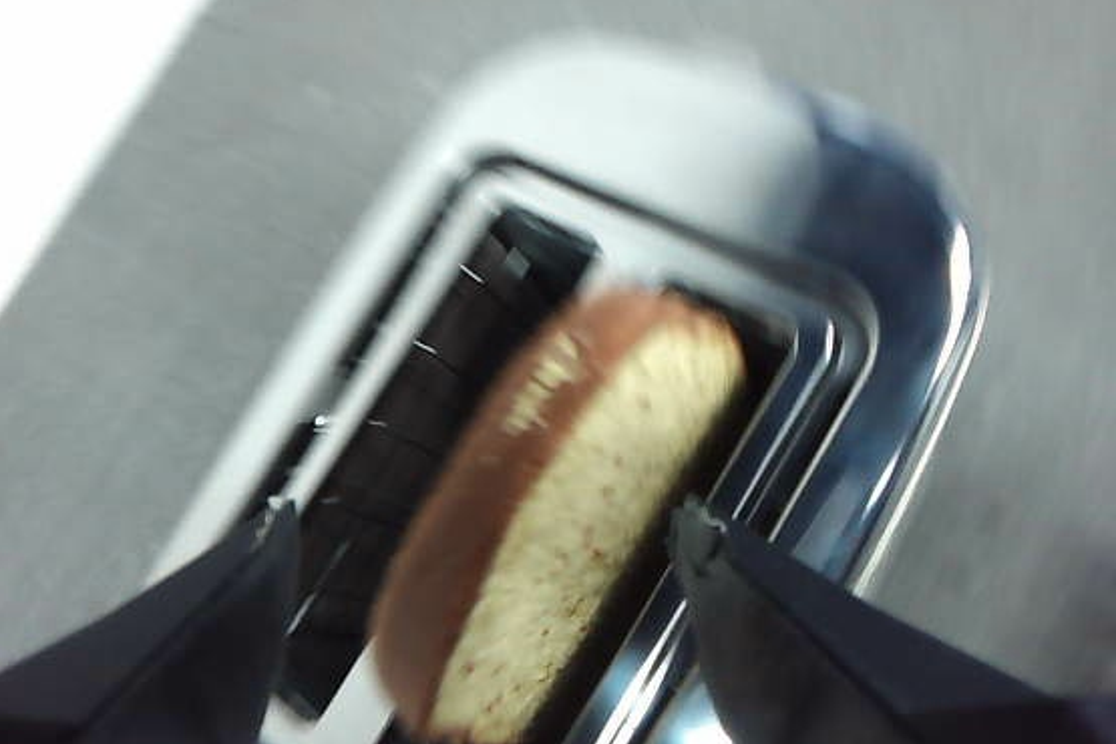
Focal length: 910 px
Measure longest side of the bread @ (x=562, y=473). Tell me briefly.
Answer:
Roughly 4.1 in.
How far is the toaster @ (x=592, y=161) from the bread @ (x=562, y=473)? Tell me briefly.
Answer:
Approximately 3.9 in.
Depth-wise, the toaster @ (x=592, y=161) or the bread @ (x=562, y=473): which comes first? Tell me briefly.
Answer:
The bread is closer.
